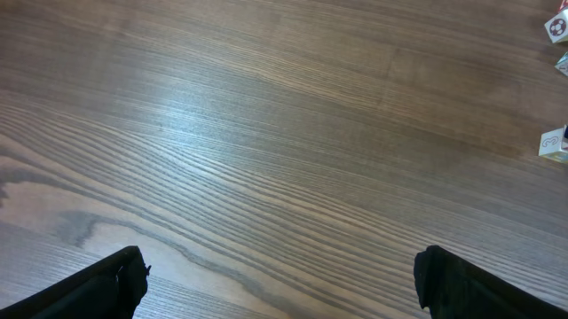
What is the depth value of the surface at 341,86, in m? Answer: About 0.377 m
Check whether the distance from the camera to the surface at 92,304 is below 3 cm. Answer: No
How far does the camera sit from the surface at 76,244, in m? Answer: About 0.338 m
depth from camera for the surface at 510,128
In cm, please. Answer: About 36.3 cm
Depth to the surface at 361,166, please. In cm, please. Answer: About 35.5 cm
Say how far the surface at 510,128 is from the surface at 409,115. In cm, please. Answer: About 12.9 cm
